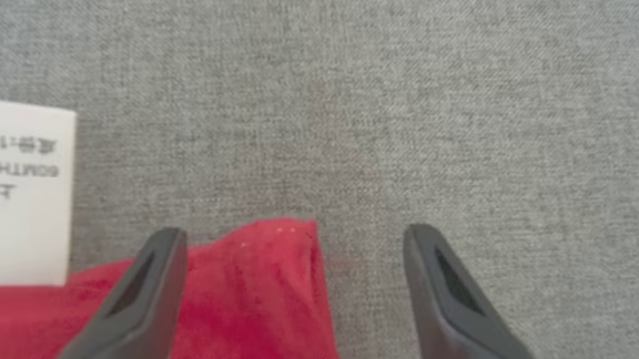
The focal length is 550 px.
Question: Quick sanity check: point (99, 217) more than 0.2 meters out from the camera?
Answer: nope

Question: Tell me the distance from the viewpoint to point (69, 152).
Answer: 0.121 meters

Question: Can you tell how far point (616, 270) is from the camera?
Answer: 0.125 meters

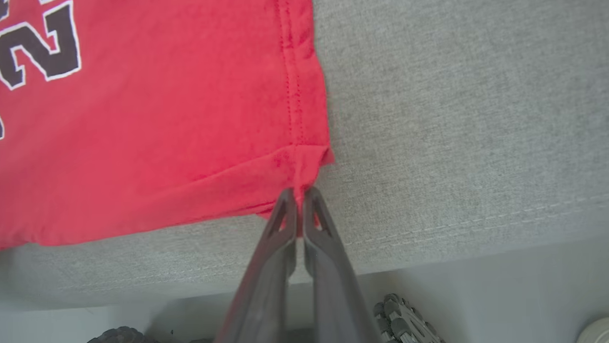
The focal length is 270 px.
Question: Quick sanity check: the grey fabric-covered padded tabletop @ (481, 105) more than 0.3 meters out from the camera?
Answer: nope

Question: Tell me the distance from the viewpoint to point (46, 53).
Answer: 0.168 meters

Question: Can you tell how far the red jersey garment @ (164, 105) is from the camera?
Answer: 0.156 meters

